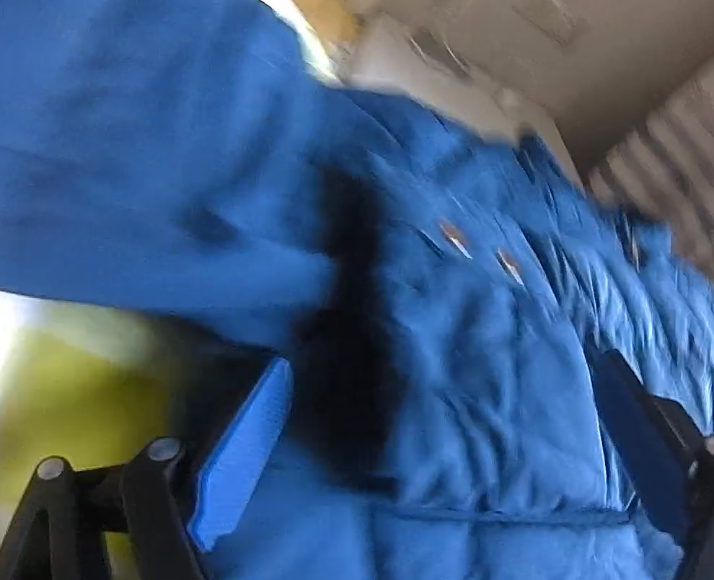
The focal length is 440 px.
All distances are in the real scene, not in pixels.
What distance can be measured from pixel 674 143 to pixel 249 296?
34.85 inches

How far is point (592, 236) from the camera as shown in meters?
0.274

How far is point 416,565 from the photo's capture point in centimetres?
11.5

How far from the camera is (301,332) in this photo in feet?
0.444

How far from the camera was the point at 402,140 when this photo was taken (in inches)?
8.95

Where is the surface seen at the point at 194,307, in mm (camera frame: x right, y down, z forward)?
(-42, 5, 110)

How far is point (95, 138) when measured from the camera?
10.4 cm

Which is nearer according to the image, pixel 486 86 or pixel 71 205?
pixel 71 205

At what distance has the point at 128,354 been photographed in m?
0.119

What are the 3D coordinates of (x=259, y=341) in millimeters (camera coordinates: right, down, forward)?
(-29, 15, 127)

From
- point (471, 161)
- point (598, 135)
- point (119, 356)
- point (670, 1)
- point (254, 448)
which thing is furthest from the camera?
point (598, 135)

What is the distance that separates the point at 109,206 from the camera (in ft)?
0.337

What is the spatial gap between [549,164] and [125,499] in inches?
13.46

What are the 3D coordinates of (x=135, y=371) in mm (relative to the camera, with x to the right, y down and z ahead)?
(-66, 25, 118)

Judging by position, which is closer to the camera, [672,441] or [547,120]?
[672,441]

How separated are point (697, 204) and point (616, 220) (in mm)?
568

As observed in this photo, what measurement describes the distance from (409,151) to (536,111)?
0.842 meters

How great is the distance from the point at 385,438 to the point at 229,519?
2.09 inches

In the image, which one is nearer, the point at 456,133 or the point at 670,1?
the point at 456,133

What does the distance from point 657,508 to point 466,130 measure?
0.853 ft

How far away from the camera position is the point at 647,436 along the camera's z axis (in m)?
0.075

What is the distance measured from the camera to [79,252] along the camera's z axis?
0.312ft

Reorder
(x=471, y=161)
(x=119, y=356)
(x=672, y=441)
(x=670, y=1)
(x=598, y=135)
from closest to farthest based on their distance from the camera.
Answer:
1. (x=672, y=441)
2. (x=119, y=356)
3. (x=471, y=161)
4. (x=670, y=1)
5. (x=598, y=135)
